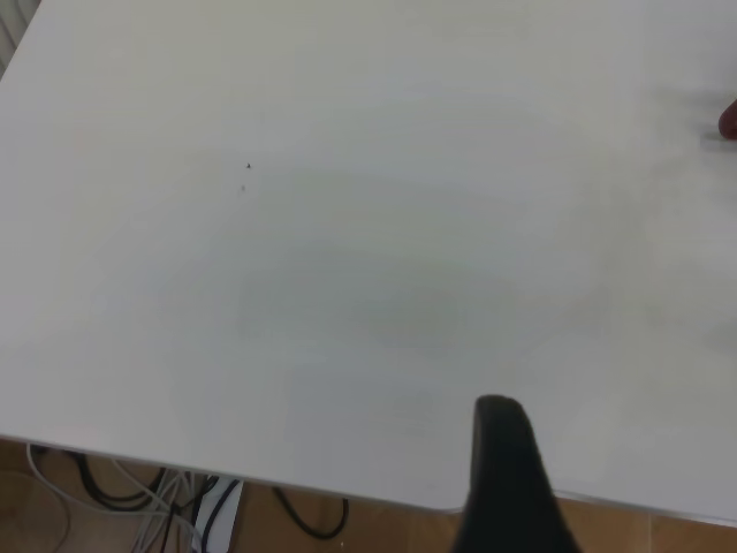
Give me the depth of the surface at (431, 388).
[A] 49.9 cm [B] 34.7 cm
A
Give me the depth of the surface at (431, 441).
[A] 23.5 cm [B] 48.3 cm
B
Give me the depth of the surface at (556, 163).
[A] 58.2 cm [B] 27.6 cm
A
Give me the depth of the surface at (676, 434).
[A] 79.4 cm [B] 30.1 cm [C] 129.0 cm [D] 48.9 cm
D
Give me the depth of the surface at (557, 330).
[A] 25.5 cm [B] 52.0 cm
B
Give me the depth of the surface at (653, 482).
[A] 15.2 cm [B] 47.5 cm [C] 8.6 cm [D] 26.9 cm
B
